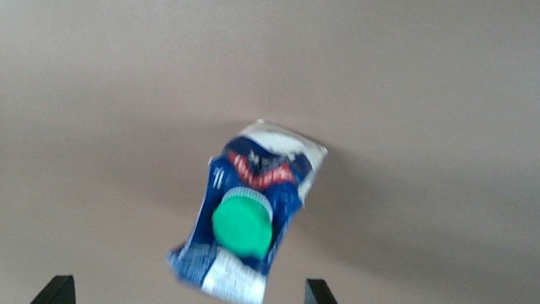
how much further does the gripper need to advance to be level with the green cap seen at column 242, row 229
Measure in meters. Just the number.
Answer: 0.059
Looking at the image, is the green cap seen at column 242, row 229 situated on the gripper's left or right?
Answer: right
